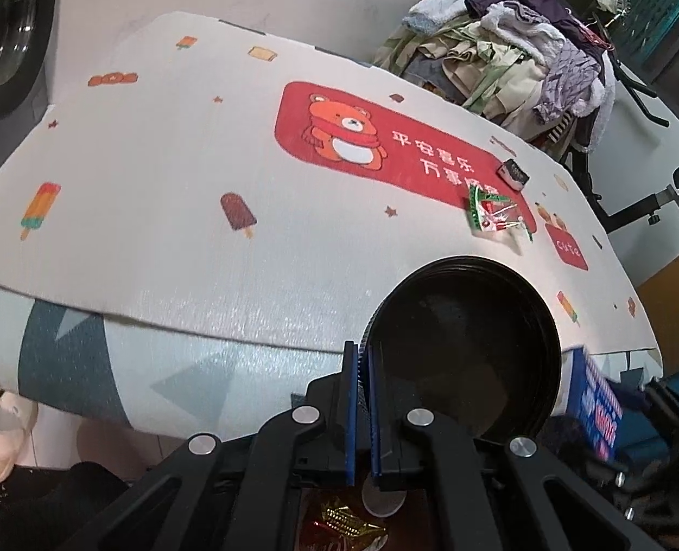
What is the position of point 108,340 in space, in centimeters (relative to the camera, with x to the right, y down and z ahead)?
(-13.7, 3.9, 16.0)

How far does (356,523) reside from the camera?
397 mm

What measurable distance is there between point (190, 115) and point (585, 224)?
2.277 ft

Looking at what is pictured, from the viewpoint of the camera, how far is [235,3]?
2.532 ft

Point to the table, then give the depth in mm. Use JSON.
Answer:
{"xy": [145, 208], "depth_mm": 210}

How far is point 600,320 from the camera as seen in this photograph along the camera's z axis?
0.37m

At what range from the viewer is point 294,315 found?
21.6cm

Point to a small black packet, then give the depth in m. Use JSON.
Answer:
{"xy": [513, 173], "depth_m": 0.449}

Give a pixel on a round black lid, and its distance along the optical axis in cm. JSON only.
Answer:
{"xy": [462, 344], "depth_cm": 14.1}

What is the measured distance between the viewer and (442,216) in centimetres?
33.7

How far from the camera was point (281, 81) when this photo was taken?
369 millimetres

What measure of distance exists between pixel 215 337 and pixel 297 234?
0.10 meters

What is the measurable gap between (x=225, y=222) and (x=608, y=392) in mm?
321

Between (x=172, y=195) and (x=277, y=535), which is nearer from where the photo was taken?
(x=277, y=535)

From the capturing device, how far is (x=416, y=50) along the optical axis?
2.999 ft

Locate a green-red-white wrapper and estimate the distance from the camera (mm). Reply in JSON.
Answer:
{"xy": [492, 215], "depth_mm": 350}

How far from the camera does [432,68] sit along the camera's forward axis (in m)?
0.86

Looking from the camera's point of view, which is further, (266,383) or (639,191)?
(639,191)

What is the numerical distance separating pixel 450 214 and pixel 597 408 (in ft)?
0.81

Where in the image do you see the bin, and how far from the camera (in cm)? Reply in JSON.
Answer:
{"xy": [346, 533], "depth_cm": 38.8}

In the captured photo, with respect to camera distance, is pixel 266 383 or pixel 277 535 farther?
pixel 266 383

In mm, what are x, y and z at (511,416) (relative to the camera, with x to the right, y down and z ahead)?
(79, 67, 133)
